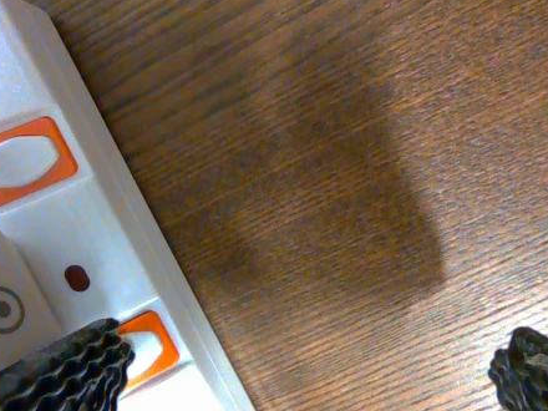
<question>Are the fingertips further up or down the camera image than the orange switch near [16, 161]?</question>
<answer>The fingertips are further down in the camera image.</answer>
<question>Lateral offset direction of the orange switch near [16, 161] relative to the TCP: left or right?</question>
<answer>Looks like left.</answer>
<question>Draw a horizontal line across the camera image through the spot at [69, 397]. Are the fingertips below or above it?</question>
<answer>The fingertips appear above the spot at [69, 397] in the camera image.</answer>
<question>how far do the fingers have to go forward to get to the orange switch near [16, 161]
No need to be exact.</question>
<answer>The orange switch near [16, 161]: 0.02 metres.</answer>
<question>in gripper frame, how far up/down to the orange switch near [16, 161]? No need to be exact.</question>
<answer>It's 0.04 metres up.</answer>
